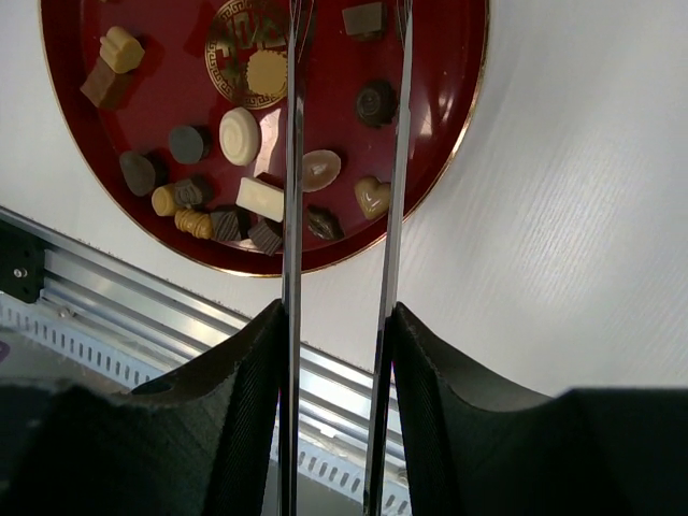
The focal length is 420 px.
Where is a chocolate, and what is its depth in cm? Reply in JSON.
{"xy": [376, 101], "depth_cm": 25.2}
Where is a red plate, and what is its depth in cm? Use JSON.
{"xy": [173, 91], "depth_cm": 30.2}
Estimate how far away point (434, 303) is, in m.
0.30
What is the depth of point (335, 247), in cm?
29.5
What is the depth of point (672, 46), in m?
0.22
